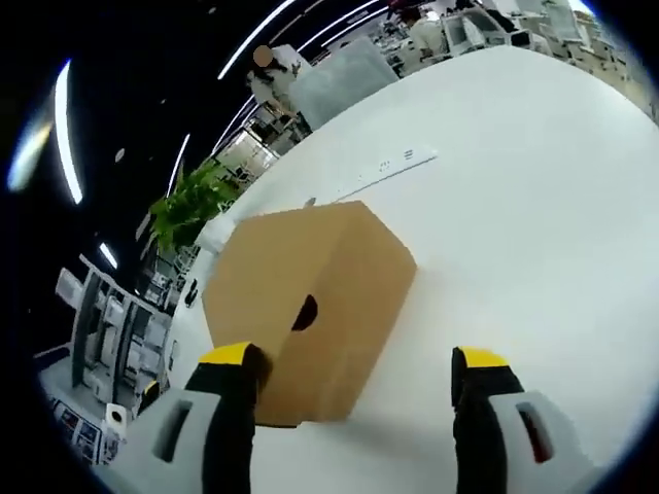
The depth gap between pixel (321, 254) and the farther pixel (442, 253) is fifty-four millimetres.
From the viewpoint of this photo, pixel (207, 188) is five hundred seventy-two millimetres away.
The range from the camera to pixel (204, 251) is one thousand two hundred twenty-seven millimetres.
As the crow flies, pixel (321, 254) to pixel (442, 253) is one hundred fourteen millimetres.
The actual distance between pixel (204, 251) and pixel (218, 178) is close to eight hundred thirty-eight millimetres.
